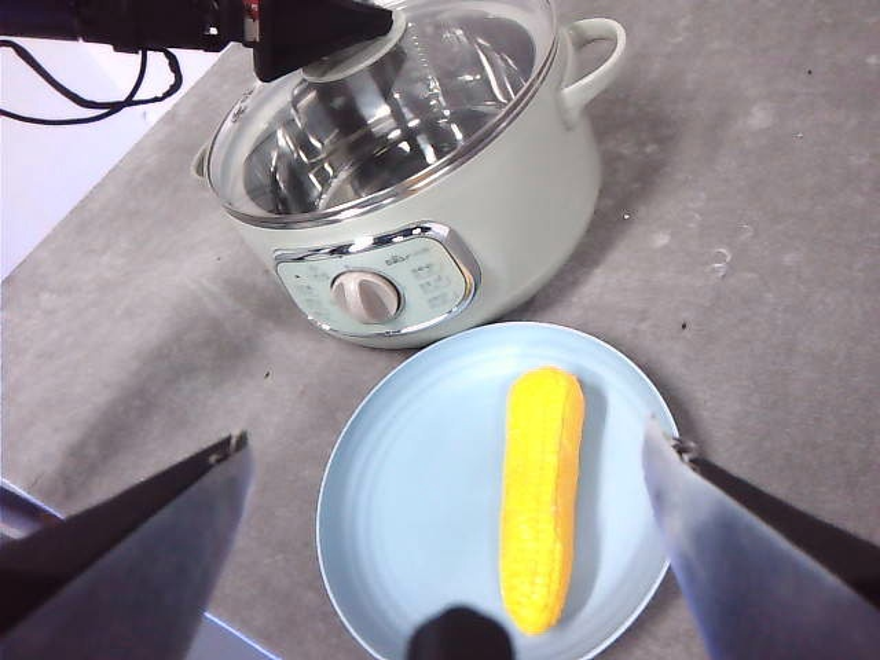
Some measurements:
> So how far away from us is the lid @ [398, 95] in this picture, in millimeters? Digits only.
490
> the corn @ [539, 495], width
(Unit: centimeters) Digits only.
3.5
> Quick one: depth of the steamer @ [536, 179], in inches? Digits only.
13.8
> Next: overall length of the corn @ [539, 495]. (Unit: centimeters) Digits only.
13.1
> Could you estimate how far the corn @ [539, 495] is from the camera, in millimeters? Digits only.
296
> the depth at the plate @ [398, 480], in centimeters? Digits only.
36.9
